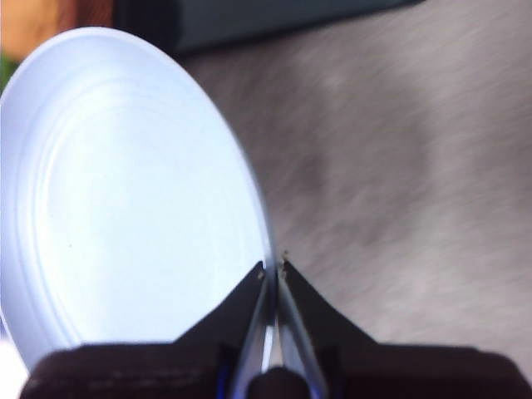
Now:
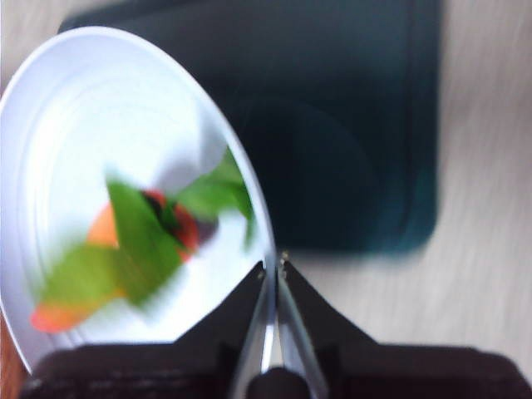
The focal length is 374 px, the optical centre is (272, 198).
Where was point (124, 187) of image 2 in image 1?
out of view
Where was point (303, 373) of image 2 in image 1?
on the gripper
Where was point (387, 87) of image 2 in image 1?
out of view
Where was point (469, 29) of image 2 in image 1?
out of view
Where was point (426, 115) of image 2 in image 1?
out of view
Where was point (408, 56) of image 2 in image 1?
out of view
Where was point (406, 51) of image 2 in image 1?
out of view
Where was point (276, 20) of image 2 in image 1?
out of view
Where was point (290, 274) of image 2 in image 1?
on the gripper
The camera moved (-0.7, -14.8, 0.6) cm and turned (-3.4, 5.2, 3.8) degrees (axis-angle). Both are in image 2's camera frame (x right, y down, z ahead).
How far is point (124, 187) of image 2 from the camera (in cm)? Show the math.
Match in image 1: out of view, so can't triangulate
Estimated depth ≈ 18.4 cm
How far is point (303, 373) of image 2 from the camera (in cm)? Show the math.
Match in image 1: it moves with the camera, so can't triangulate
Estimated depth ≈ 8.4 cm
